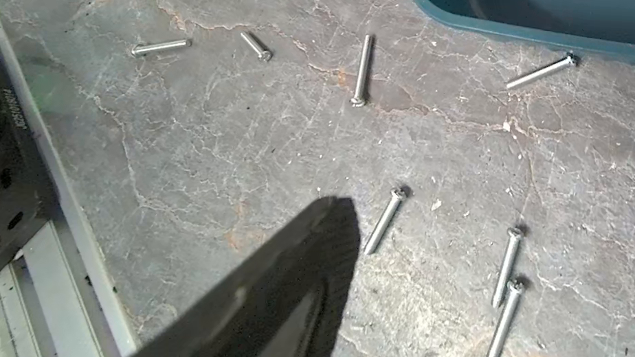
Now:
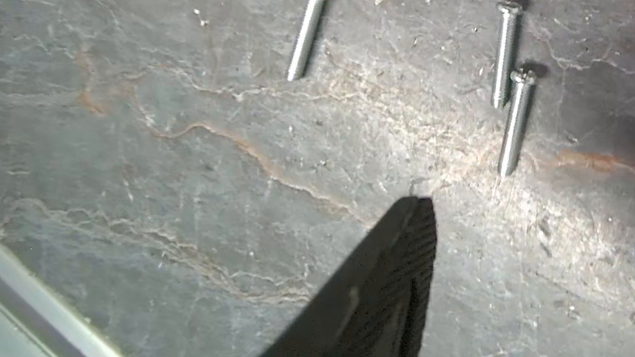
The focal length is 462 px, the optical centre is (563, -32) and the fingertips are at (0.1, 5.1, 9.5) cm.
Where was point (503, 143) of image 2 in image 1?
[493, 337]
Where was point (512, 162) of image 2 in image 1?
[497, 353]
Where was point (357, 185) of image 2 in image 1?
[388, 348]
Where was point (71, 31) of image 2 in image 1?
[237, 184]
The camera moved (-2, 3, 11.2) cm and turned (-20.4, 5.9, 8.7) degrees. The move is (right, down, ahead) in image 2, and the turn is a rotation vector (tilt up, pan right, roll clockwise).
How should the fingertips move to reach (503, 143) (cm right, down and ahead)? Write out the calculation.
Match in image 1: (493, 337)
Lens distortion: small, but non-square pixels can throw off triangulation
Depth ≈ 15.9 cm
Right of the camera ≈ -2.1 cm
Down from the camera ≈ 5.6 cm
Offset = (right, down, depth) - fingertips = (-2.1, 5.6, 15.9) - (0.1, 5.1, 9.5) = (-2.2, 0.5, 6.4) cm
If I closed now, would that point be between the fingertips? no
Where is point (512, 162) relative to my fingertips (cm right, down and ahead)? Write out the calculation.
Match in image 1: (497, 353)
Lens distortion: small, but non-square pixels can throw off triangulation
Depth ≈ 15.9 cm
Right of the camera ≈ -1.8 cm
Down from the camera ≈ 6.2 cm
Offset = (right, down, depth) - fingertips = (-1.8, 6.2, 15.9) - (0.1, 5.1, 9.5) = (-1.9, 1.1, 6.4) cm
If I closed now, would that point be between the fingertips? no
